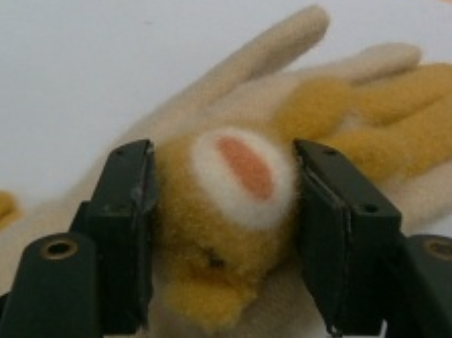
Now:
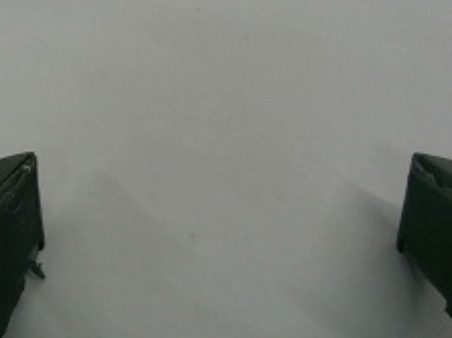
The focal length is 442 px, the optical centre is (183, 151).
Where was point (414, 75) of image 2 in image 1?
out of view
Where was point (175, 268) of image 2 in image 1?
out of view
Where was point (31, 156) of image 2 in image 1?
on the gripper
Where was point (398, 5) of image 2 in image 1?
out of view
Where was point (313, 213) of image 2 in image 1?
out of view
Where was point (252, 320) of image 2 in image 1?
out of view
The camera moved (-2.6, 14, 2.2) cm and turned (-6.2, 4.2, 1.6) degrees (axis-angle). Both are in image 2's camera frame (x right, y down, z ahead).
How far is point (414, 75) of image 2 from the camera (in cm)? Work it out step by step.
Match in image 1: out of view, so can't triangulate
Depth ≈ 12.9 cm
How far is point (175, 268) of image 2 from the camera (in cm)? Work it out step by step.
Match in image 1: out of view, so can't triangulate
Depth ≈ 10.4 cm
